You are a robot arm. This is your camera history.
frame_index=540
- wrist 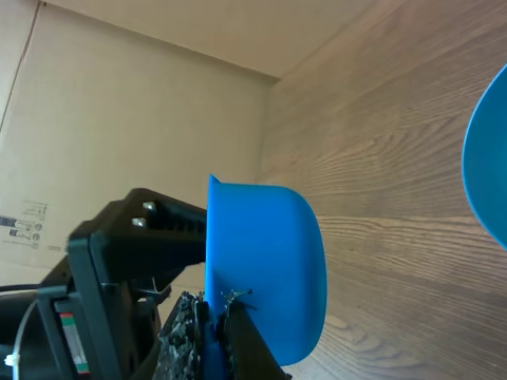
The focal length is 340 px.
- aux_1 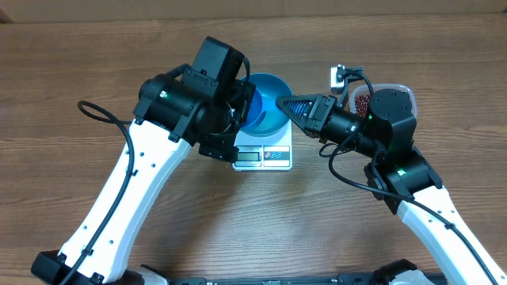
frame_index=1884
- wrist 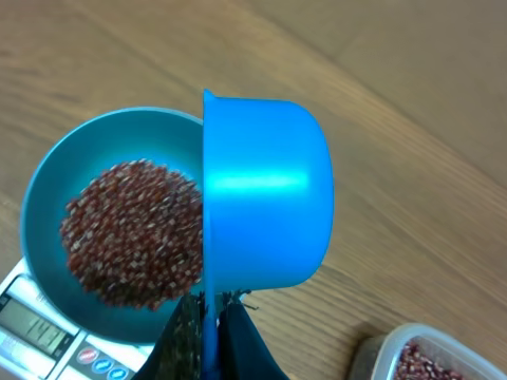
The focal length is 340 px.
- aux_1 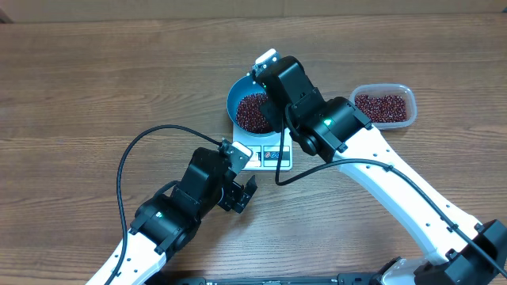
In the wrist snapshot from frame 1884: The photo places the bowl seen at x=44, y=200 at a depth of 22.6 cm.
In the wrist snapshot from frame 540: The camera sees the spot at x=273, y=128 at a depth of 93.8 cm.
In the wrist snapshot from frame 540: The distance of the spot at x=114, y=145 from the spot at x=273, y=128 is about 41.6 cm.
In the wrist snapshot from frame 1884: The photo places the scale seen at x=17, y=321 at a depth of 25.4 cm.
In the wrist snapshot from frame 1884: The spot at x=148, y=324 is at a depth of 23.7 cm.
